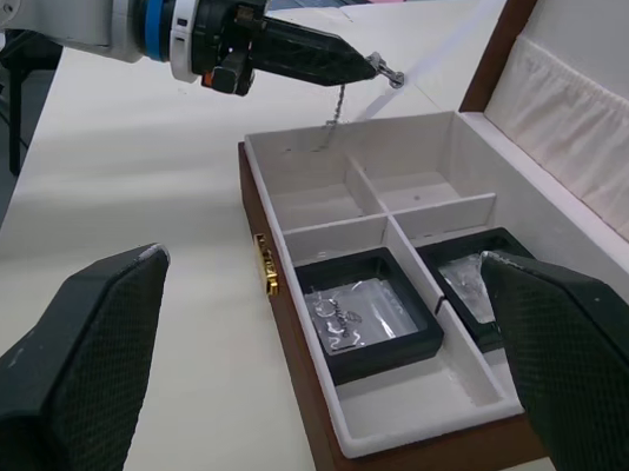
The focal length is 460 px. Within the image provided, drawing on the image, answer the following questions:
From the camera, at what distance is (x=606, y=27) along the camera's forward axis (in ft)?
0.871

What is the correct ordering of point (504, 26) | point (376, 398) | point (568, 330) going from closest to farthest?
point (568, 330), point (376, 398), point (504, 26)

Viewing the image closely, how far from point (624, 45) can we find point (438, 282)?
166mm

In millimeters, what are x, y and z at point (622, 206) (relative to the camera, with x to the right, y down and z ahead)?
(168, -16, 256)

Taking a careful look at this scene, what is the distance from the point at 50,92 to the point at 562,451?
0.545m

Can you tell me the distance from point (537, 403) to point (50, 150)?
429 mm

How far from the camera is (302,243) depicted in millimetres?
289

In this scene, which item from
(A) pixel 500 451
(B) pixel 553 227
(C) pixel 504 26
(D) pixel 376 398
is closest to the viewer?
(A) pixel 500 451

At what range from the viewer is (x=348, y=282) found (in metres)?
0.281

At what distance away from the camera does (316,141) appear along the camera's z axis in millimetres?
330

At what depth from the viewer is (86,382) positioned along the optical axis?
62 millimetres

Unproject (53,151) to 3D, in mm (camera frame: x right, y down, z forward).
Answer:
(-233, -75, 393)

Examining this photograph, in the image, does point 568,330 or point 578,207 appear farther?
point 578,207

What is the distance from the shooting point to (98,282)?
0.239 ft

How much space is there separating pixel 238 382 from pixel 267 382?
0.016m

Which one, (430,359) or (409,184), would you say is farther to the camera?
(409,184)

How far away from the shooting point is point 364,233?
11.82 inches

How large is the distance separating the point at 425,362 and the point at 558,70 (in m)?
0.200

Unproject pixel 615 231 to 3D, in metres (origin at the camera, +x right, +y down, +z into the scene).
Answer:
(0.167, -0.002, 0.261)

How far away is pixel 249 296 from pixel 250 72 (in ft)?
0.453

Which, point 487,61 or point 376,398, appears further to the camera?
point 487,61

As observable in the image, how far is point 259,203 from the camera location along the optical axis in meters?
0.277

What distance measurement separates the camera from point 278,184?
33.8cm
